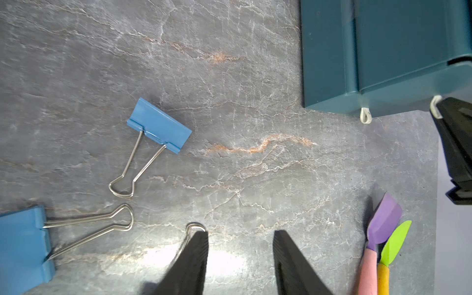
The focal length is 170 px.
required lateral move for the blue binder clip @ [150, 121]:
Left.
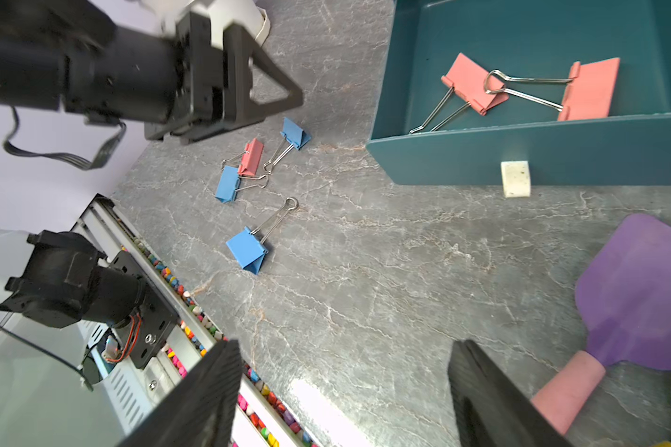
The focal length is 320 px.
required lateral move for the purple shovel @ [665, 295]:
Right.
